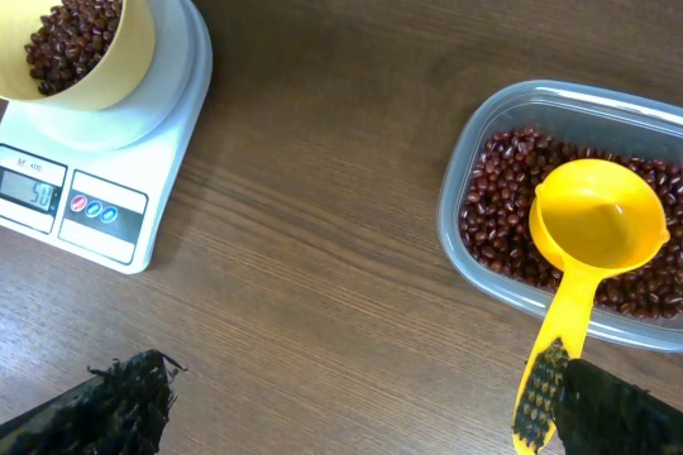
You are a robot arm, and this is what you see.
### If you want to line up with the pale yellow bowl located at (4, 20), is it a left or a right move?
It's left for the pale yellow bowl.

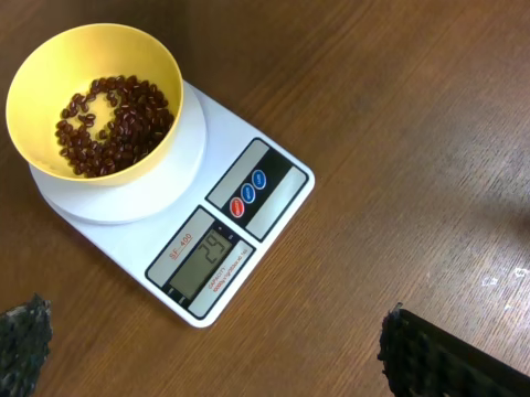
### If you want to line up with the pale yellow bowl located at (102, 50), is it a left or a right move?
It's left for the pale yellow bowl.

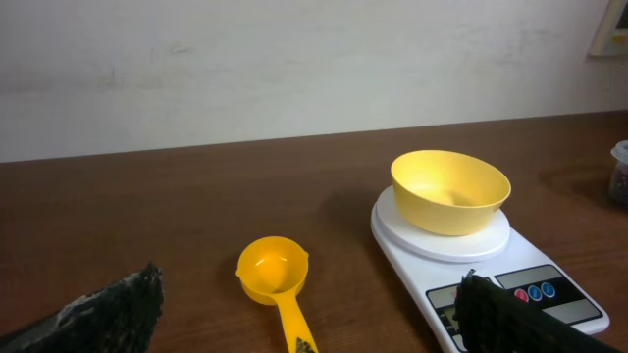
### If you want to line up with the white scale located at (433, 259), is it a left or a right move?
It's right for the white scale.

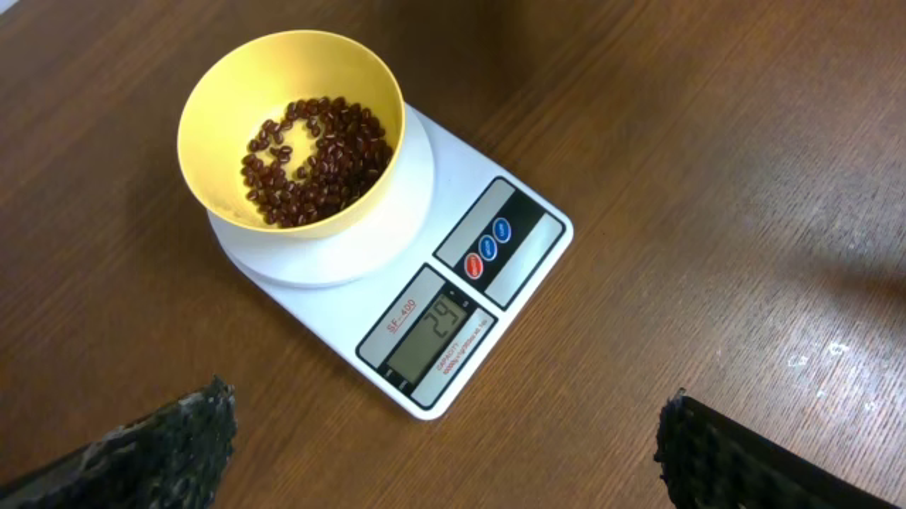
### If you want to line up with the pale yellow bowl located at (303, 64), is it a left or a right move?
It's left for the pale yellow bowl.

